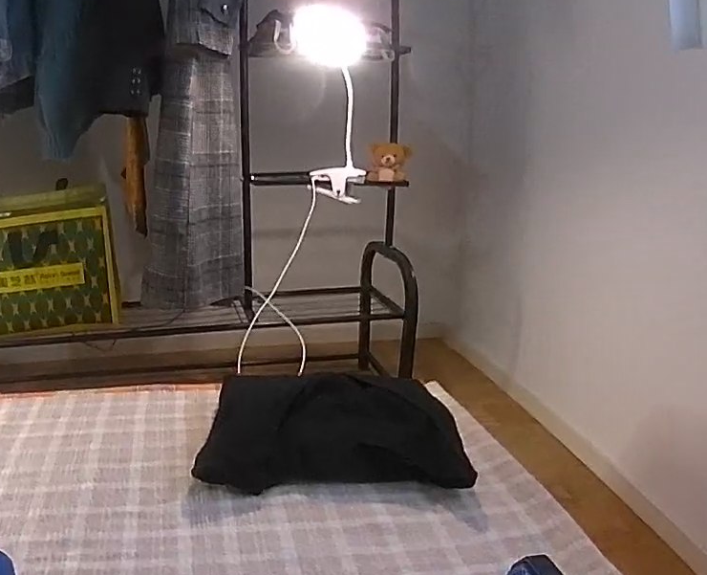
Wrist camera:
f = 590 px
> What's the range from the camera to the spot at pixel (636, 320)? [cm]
121.2 cm
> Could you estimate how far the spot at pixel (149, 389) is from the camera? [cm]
75.4 cm
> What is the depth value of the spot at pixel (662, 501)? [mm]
1082 mm
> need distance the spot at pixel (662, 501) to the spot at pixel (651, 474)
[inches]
2.7 in
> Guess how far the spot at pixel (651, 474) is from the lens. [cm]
112.7 cm
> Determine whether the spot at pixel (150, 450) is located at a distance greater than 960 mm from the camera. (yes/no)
No
